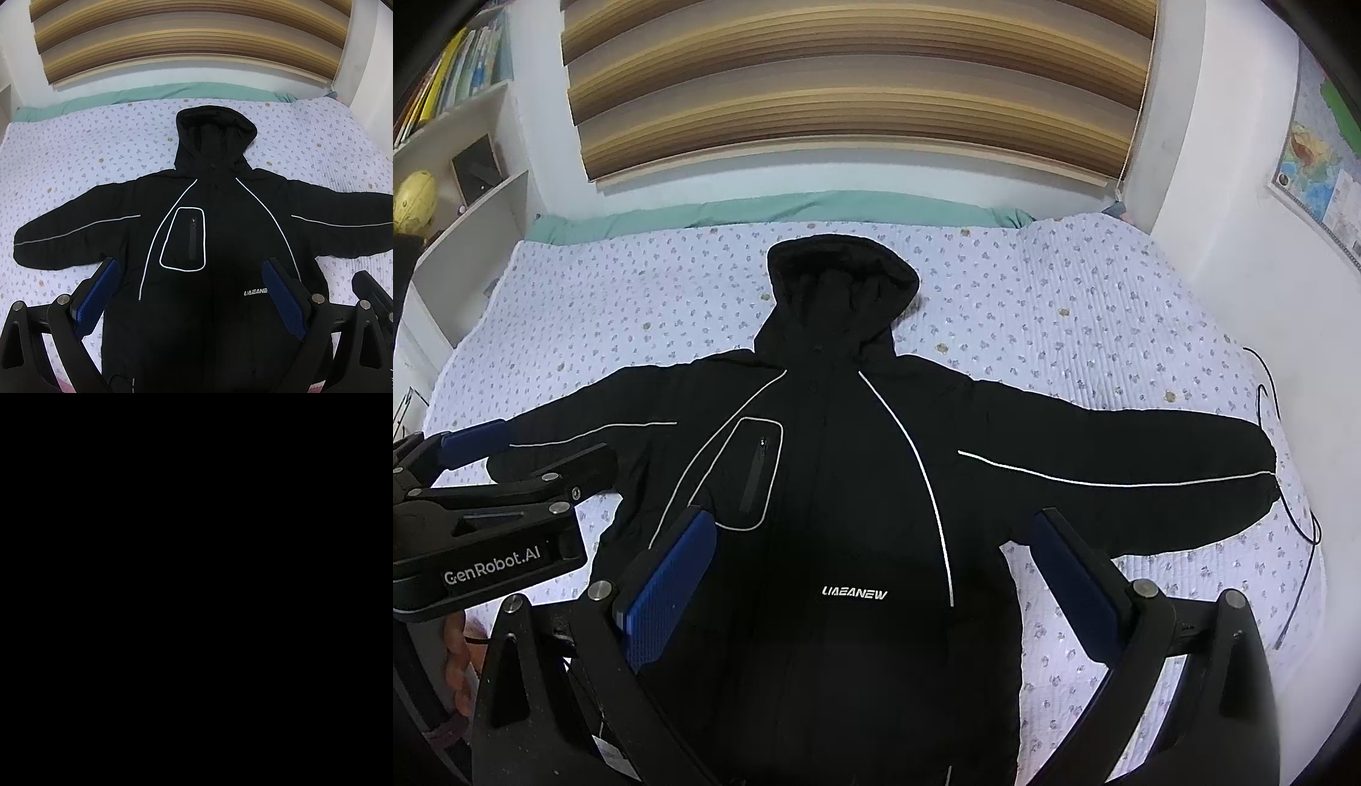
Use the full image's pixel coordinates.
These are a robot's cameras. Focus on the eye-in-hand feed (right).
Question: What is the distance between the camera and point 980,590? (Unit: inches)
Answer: 14.0

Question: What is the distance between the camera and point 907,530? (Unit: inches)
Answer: 16.0

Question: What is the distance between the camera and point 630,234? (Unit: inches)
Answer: 29.2

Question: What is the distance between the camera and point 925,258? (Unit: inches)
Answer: 26.8

